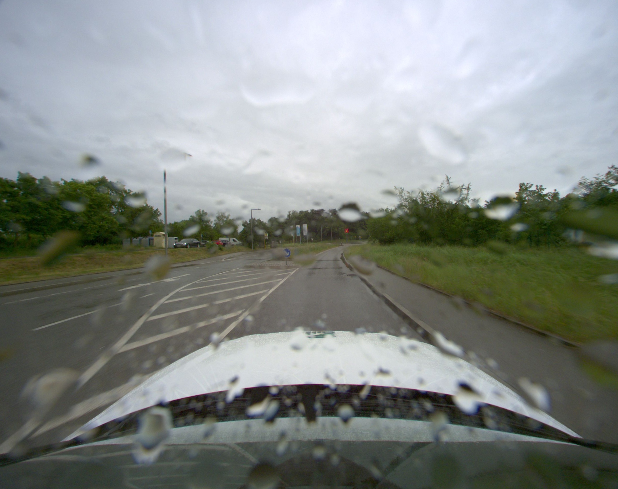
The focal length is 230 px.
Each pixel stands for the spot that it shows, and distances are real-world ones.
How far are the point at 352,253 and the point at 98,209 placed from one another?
26.2 m

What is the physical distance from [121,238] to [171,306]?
36.5 m

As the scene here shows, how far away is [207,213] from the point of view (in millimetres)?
46548

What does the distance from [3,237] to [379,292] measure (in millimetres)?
28984

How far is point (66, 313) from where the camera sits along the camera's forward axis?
518 centimetres

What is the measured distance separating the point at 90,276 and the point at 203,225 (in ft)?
119

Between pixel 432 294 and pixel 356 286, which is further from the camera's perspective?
pixel 356 286

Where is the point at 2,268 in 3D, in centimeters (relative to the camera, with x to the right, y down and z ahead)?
(-1303, 106, 970)

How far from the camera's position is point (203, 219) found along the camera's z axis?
148 ft

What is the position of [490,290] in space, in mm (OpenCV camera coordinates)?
(3629, 952, 4742)

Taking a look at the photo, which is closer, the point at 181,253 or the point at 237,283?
the point at 237,283

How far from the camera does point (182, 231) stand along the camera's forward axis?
171 feet

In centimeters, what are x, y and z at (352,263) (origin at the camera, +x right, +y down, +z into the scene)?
(278, 142, 1631)

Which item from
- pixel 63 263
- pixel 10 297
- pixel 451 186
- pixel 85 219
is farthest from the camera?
pixel 451 186

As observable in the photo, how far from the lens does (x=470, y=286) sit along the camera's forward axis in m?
5.34

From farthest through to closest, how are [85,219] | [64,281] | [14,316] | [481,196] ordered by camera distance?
1. [481,196]
2. [85,219]
3. [64,281]
4. [14,316]

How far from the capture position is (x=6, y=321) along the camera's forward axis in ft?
15.0

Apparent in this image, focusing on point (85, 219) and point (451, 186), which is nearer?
point (85, 219)

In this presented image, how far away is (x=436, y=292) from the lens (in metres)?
6.24

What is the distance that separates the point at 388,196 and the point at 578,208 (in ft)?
49.5

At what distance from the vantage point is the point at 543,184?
25172 millimetres

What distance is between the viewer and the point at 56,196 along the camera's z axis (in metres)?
18.4

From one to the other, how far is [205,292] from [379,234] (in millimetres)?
38095
